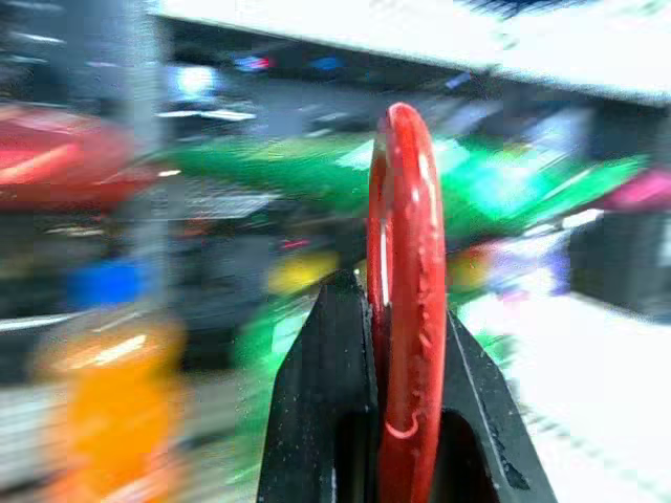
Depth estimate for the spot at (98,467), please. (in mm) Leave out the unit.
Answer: 228
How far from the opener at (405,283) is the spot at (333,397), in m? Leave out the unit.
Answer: 0.021
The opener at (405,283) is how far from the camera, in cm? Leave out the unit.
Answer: 5.4
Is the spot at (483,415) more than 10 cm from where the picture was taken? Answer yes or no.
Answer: no
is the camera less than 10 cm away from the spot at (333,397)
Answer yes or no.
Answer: yes
